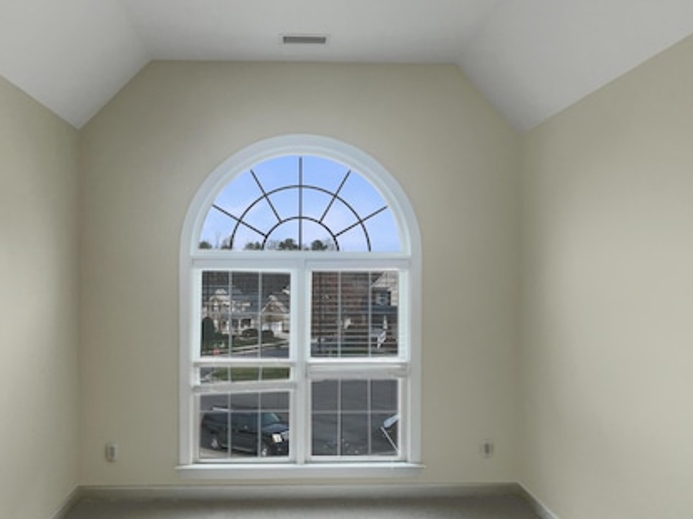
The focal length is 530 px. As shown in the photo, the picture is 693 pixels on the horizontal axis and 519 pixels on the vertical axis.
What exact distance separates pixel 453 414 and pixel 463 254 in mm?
1063

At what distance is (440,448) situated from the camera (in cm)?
361

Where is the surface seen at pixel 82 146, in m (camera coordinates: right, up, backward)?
(-1.73, 0.75, -3.31)

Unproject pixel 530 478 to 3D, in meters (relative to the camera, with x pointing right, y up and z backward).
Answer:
(1.16, -1.40, -3.57)

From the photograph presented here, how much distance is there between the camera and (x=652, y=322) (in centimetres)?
244

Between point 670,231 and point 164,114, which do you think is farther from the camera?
point 164,114

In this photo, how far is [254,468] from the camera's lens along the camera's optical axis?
137 inches

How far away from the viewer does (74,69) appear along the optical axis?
276 centimetres

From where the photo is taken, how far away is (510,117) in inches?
143

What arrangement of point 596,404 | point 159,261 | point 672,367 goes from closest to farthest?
point 672,367, point 596,404, point 159,261

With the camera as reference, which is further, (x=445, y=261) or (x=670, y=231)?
(x=445, y=261)

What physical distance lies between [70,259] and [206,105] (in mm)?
1318

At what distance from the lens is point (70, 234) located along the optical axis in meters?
3.19

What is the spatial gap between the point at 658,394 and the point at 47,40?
317 centimetres

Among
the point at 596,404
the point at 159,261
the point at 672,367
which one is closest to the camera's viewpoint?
the point at 672,367

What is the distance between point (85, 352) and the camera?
3.31m

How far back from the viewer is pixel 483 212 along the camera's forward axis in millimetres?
3673

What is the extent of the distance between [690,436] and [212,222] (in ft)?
9.16

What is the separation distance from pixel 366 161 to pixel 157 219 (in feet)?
4.75

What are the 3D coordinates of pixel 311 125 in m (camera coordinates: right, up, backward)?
(-0.24, 0.89, -3.52)

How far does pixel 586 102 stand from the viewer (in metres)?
2.91

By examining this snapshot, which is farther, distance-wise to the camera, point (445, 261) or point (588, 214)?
point (445, 261)

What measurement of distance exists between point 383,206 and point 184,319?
1.56 metres
